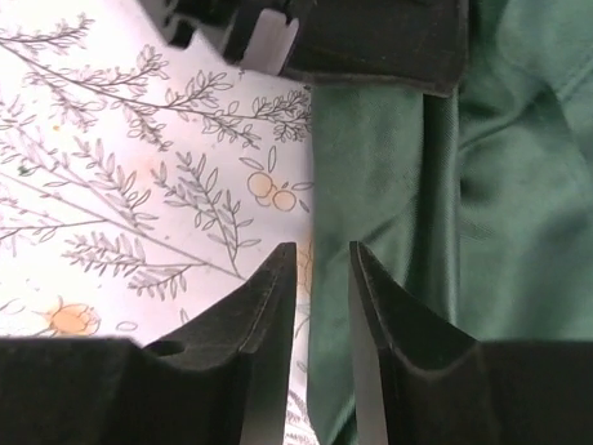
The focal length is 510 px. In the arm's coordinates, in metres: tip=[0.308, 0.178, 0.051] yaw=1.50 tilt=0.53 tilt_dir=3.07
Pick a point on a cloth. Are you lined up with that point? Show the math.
Cloth: at (556, 201)
Spot straight below the gripper: (323, 215)
Gap right in the image ≈ 0.082 m
Gap up in the image ≈ 0.004 m
Image right, in the arm's axes = (cos(yaw), sin(yaw)) = (cos(1.50), sin(1.50)) = (0.071, 0.997)
Image up, in the arm's axes = (-sin(yaw), cos(yaw)) = (-0.997, 0.071)
Move = gap right × image right + gap up × image up = 0.082 × (0.071, 0.997) + 0.004 × (-0.997, 0.071) = (0.002, 0.082) m
Target = tip + move = (0.308, 0.178) + (0.002, 0.082) = (0.310, 0.260) m
Length of the move = √(0.002² + 0.082²) = 0.082 m
Lined up (within 0.02 m)? 0.082 ≥ 0.02, so no
